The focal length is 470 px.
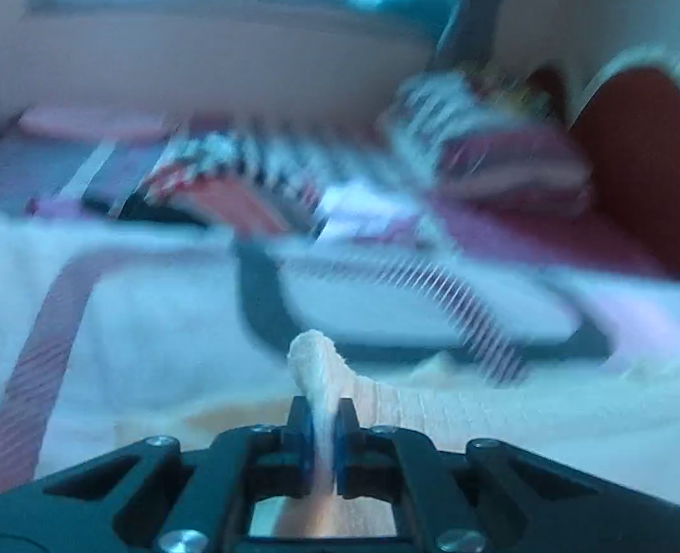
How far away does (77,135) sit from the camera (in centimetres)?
123.4

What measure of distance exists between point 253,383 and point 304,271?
0.106 m

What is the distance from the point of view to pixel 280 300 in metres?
0.269

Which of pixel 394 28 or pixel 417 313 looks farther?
pixel 394 28

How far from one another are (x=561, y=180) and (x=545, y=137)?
132 millimetres

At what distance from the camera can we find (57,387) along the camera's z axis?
17.7cm

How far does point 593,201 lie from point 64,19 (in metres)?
1.952

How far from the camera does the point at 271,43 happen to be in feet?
5.080

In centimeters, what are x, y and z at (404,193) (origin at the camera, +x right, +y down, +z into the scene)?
(17.3, -22.2, 124.8)

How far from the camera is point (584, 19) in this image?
1.494m

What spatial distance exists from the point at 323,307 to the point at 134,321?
107mm

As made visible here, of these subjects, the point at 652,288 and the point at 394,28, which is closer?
the point at 652,288

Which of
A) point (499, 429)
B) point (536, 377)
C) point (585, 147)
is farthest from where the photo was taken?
point (585, 147)

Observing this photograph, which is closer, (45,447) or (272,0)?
(45,447)

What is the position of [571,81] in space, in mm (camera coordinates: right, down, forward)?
(872, -735, 1507)

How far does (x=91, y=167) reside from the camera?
107.4cm

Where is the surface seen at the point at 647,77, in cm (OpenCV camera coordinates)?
(97.3, -63.6, 115.5)

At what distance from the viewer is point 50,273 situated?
0.796ft

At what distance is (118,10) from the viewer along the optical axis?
4.355 feet

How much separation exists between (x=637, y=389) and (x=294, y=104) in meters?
1.626

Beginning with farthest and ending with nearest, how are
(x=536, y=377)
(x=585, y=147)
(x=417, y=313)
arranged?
(x=585, y=147) > (x=417, y=313) > (x=536, y=377)

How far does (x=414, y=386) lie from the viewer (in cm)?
22.3

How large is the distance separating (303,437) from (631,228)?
1499 millimetres
